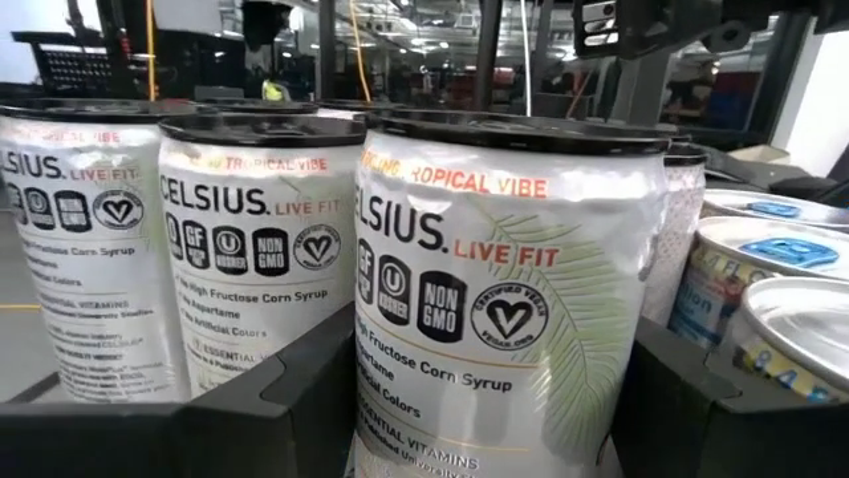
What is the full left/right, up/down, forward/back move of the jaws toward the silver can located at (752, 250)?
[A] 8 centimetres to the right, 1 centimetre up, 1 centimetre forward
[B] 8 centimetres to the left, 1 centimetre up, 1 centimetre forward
[A] 8 centimetres to the right, 1 centimetre up, 1 centimetre forward
